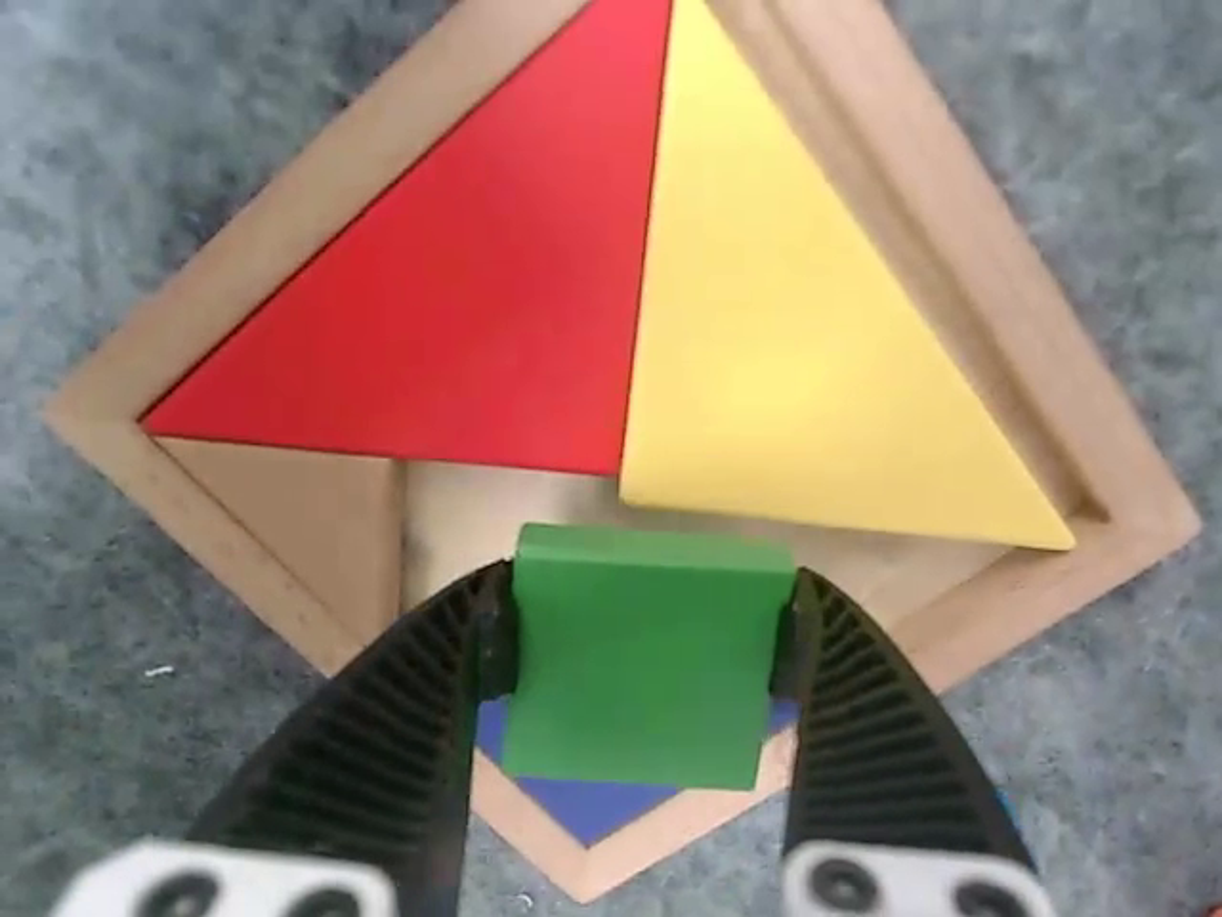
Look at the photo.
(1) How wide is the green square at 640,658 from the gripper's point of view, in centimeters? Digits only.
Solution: 3.4
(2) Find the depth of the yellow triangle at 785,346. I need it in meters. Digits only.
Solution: 0.120
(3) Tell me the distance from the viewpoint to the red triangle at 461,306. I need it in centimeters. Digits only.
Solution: 11.7
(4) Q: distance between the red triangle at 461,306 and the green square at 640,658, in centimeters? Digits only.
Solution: 5.3
